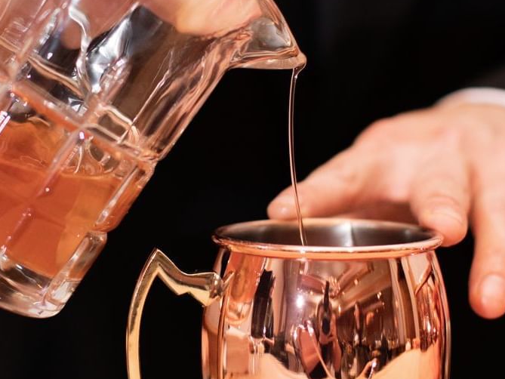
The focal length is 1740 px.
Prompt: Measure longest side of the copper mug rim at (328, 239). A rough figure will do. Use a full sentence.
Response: Based on the photo, the length of the copper mug rim at (328, 239) is estimated at 9 cm.

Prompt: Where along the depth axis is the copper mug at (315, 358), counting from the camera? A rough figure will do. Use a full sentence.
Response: The picture puts the copper mug at (315, 358) at a depth of 60 cm.

